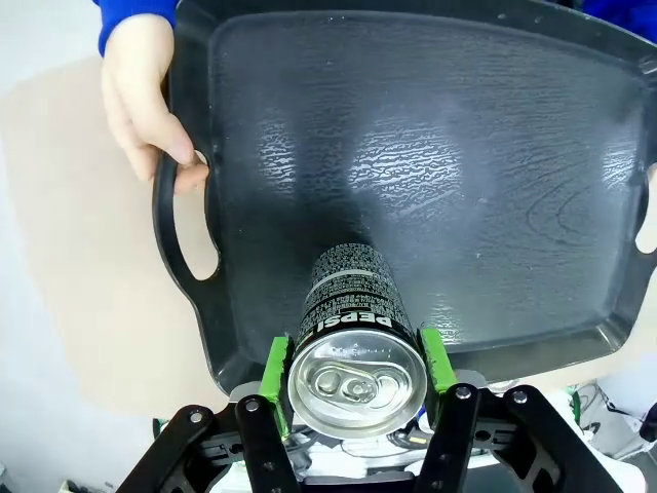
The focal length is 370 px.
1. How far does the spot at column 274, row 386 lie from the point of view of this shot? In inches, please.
4.6 in
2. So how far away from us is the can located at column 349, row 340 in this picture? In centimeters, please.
12.3 cm
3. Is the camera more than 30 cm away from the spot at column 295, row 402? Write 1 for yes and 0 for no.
0
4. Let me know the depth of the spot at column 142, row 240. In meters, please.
0.454 m
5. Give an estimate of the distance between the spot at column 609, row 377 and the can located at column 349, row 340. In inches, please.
95.4 in
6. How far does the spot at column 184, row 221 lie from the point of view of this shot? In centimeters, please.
44.5 cm
